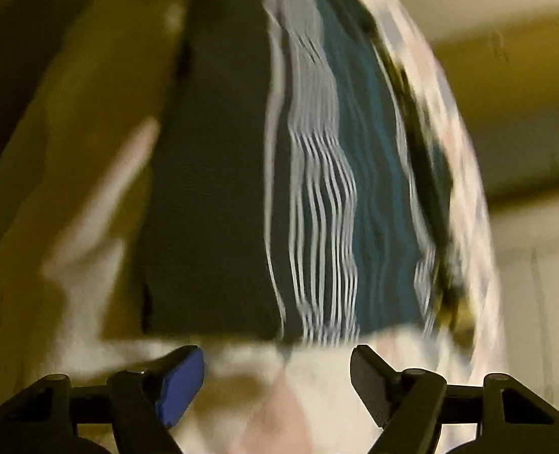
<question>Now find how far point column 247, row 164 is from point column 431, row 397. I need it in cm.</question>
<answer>13.9 cm</answer>
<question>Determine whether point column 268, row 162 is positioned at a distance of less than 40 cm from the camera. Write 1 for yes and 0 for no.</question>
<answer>1</answer>
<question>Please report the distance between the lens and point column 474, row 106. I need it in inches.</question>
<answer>93.6 in</answer>
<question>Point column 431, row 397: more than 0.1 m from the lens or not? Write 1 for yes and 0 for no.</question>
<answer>0</answer>
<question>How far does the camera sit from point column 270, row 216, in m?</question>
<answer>0.181 m</answer>
